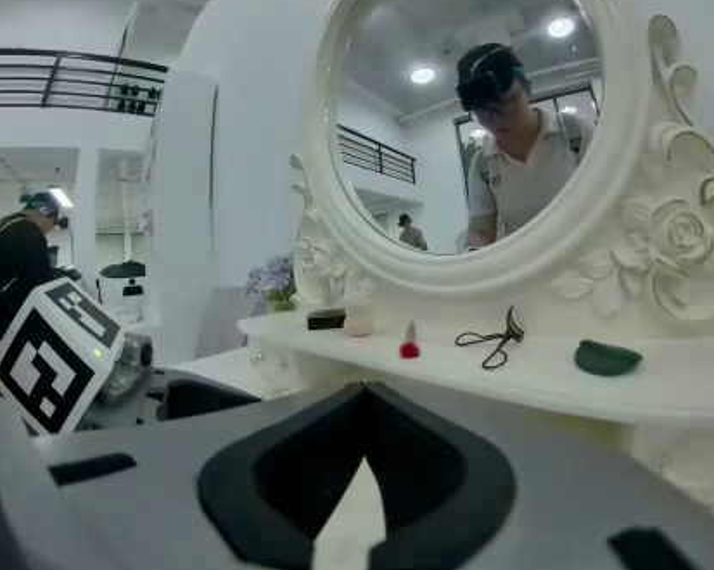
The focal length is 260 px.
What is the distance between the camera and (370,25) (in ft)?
1.18

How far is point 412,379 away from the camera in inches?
8.94

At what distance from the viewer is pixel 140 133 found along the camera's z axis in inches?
83.92

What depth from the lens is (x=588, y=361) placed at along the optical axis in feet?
0.53

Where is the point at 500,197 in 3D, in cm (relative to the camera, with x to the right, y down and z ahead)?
(17.5, -10.4, 28.1)

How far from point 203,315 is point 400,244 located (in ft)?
3.25

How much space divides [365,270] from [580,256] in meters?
0.28

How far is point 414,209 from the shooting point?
373mm

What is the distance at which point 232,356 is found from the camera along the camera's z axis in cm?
55.6

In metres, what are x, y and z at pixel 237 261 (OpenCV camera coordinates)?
(-0.410, -0.075, 0.851)

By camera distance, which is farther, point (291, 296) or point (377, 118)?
point (291, 296)

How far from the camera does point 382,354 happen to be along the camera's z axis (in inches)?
10.34

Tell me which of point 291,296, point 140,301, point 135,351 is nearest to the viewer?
point 135,351

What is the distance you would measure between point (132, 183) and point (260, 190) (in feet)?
12.43

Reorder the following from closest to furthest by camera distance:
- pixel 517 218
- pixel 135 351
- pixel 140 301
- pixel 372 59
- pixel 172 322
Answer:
pixel 135 351 < pixel 517 218 < pixel 372 59 < pixel 172 322 < pixel 140 301

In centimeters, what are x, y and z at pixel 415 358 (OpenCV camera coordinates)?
(5.6, 7.2, 24.7)

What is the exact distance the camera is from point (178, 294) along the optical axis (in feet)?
3.15

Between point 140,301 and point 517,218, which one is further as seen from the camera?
point 140,301

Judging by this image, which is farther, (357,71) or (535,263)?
(357,71)

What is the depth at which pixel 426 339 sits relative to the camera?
0.29 meters

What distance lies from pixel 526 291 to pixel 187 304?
1.15 meters

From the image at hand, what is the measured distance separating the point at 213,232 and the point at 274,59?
72.3 centimetres

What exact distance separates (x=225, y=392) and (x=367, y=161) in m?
0.40
